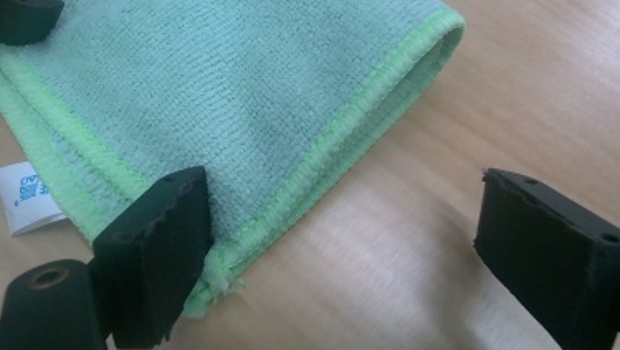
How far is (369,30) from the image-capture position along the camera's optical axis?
0.09 m

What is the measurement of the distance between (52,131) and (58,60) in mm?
34

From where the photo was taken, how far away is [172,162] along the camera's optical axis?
0.10m

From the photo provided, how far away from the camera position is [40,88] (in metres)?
0.12

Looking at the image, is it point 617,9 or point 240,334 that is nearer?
point 240,334

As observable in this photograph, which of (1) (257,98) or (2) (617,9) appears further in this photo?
(2) (617,9)

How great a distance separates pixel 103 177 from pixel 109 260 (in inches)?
1.77

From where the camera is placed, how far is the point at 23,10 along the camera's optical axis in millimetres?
110

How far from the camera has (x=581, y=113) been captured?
4.98 inches

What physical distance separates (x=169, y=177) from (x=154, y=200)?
11 mm

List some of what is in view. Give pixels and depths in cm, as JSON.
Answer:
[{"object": "white tag", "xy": [27, 198], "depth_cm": 11.0}]

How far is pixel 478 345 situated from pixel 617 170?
77 millimetres

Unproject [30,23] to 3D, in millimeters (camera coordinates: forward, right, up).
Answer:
(115, -90, 49)

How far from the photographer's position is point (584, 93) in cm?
13.0

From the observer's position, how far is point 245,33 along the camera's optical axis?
0.10m

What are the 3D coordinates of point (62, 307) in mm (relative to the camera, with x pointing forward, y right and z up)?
(53, -36, -20)

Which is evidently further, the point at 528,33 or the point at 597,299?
the point at 528,33

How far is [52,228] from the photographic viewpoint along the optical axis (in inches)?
4.21
